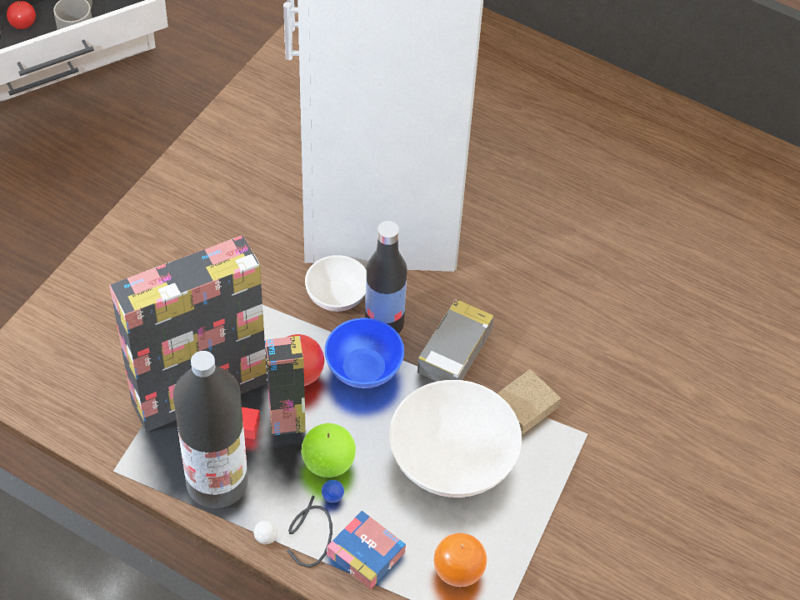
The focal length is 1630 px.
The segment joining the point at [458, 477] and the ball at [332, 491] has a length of 0.2 metres.
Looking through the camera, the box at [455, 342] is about 2.4 metres away.
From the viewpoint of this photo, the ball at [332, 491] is 2.3 metres away.
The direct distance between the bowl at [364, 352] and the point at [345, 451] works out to 0.2 metres.
